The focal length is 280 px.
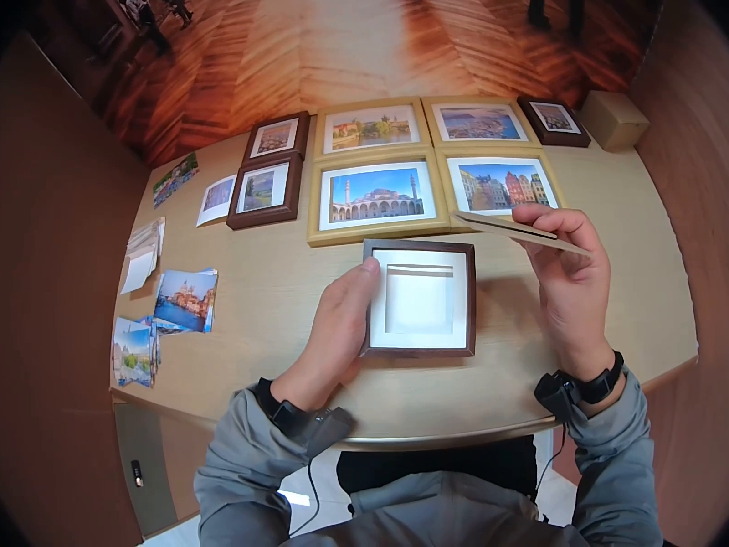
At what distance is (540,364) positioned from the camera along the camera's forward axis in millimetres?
290

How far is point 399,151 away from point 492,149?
154 mm

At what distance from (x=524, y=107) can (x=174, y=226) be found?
73.2 centimetres

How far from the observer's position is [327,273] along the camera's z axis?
38.1 cm

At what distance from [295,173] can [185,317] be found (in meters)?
0.302

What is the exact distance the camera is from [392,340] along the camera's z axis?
0.277 meters

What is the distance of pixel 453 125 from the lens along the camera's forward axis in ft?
1.405

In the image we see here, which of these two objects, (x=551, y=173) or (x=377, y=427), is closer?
(x=377, y=427)

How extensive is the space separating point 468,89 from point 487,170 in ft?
0.642

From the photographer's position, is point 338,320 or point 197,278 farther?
point 197,278

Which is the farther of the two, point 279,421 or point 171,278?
point 171,278

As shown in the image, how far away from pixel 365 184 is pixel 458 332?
0.843 feet

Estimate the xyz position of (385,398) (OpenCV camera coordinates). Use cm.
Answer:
(2.5, 14.9, 31.3)

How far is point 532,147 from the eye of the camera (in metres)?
0.383

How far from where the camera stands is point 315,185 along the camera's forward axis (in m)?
0.416

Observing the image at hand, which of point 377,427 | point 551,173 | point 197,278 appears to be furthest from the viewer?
point 197,278

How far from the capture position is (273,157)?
444 mm

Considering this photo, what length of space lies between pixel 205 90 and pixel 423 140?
1.380ft

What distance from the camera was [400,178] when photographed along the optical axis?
40.6 centimetres

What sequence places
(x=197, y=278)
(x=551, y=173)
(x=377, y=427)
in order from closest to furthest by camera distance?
(x=377, y=427) → (x=551, y=173) → (x=197, y=278)

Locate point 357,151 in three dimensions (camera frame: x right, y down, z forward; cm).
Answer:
(-1.2, -19.7, 42.6)

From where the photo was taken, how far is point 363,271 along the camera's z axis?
0.270m

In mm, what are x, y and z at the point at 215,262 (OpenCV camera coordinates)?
(-248, -20, 422)
